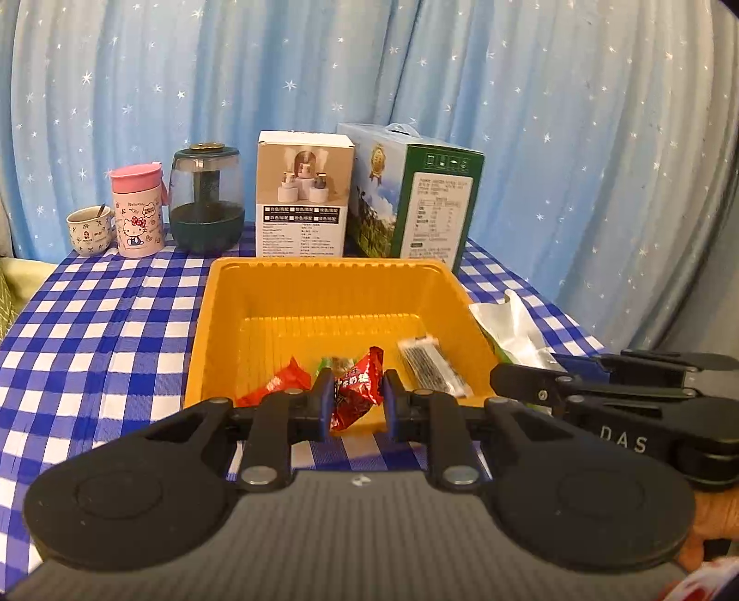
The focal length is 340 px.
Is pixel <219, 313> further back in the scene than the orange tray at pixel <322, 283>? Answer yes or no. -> No
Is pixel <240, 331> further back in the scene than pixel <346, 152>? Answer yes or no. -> No
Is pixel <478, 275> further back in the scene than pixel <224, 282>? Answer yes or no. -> Yes
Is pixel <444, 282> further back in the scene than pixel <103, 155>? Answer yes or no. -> No
